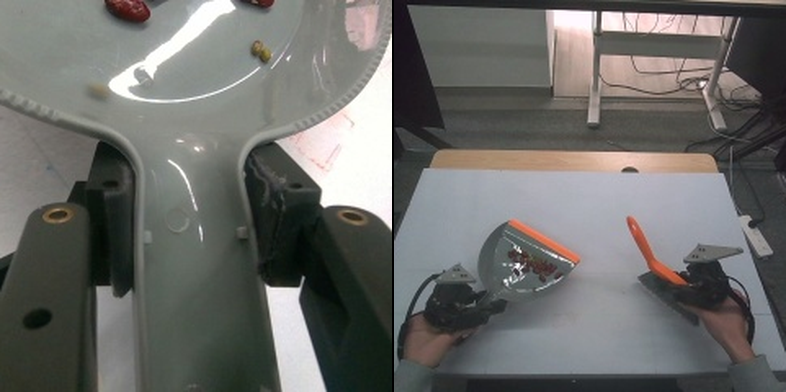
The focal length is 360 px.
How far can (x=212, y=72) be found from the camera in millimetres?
120

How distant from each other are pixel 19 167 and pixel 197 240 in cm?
9.8

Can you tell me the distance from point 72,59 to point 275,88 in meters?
0.065

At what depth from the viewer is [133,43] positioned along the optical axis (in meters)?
0.110

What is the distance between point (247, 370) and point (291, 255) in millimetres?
26

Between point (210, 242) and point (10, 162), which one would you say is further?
point (10, 162)

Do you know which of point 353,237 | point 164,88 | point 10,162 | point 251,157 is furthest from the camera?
point 10,162

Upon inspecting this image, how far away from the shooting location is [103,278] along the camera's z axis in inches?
3.06

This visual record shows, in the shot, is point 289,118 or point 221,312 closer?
point 221,312

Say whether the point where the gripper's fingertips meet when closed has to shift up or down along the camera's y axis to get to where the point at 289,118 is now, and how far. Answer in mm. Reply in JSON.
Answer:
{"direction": "up", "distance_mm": 17}

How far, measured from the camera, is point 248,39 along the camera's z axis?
0.127 metres

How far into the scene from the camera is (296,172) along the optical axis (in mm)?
82

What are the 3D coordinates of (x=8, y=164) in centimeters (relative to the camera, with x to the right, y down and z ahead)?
(-7.9, -1.4, 14.2)

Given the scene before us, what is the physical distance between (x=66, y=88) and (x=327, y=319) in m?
0.088

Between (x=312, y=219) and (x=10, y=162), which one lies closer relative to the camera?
(x=312, y=219)

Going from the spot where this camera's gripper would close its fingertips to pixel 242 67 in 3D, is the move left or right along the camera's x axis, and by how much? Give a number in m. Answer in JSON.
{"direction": "right", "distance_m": 0.022}

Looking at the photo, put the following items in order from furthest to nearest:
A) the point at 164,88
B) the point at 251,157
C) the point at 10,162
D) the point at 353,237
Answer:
the point at 10,162 → the point at 164,88 → the point at 251,157 → the point at 353,237

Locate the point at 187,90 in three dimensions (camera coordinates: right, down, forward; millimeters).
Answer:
(-3, -34, 116)

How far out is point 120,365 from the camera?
0.421 feet

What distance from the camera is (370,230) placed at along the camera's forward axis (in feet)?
0.233

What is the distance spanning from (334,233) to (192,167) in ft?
0.125

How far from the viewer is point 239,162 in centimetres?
9.0

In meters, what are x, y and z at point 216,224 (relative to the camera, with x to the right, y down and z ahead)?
(0.005, 0.007, 0.088)

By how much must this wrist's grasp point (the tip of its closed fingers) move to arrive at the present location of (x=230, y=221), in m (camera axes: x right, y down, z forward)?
(0.014, 0.011, -0.020)

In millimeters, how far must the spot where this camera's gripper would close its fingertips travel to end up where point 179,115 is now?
21

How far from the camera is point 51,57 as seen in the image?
99mm
